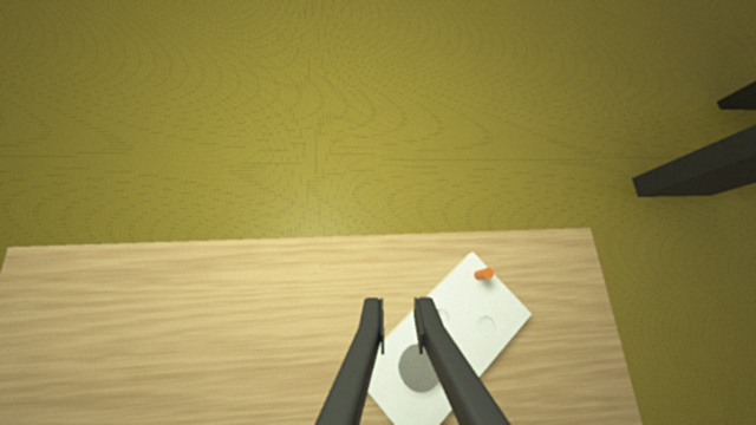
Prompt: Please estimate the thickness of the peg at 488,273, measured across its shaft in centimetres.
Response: roughly 1.4 cm

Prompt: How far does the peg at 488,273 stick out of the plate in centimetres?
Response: roughly 2.8 cm

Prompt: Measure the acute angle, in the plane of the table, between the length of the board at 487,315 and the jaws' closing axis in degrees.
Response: roughly 42°

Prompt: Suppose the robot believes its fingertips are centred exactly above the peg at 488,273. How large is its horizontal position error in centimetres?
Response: roughly 15.7 cm

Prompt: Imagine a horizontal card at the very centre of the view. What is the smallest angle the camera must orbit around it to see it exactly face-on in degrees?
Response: roughly 18°

